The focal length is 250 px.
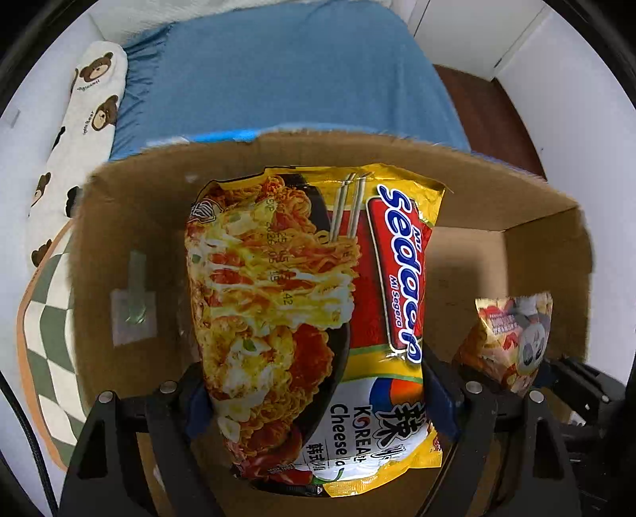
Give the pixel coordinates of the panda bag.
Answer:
[512, 338]

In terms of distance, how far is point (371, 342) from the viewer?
3.14 inches

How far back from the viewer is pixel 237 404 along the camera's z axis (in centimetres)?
7.4

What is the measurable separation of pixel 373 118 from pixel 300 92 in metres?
0.197

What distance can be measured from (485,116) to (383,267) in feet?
6.018

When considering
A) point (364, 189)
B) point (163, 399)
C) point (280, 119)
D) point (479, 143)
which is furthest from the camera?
point (479, 143)

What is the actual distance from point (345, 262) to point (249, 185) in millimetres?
50

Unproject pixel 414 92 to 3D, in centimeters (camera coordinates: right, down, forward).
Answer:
(27.6, -46.4, 50.1)

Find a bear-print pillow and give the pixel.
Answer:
(79, 131)

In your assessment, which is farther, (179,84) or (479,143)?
(479,143)

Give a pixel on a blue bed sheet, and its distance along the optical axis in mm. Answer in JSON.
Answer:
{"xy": [286, 76], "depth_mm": 514}

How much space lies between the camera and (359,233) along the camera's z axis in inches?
3.49

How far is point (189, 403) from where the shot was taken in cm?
6.4

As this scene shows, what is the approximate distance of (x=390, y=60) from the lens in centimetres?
52.1

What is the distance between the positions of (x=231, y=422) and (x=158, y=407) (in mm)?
28

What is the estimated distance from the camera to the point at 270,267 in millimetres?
87

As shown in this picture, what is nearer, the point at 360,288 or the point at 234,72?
the point at 360,288

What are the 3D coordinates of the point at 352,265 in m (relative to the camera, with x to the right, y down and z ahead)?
(0.014, 0.001, 0.086)

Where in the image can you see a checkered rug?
(43, 338)

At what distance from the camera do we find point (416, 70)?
1.693 ft

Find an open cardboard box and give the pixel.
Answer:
(131, 223)

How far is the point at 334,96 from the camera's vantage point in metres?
0.499
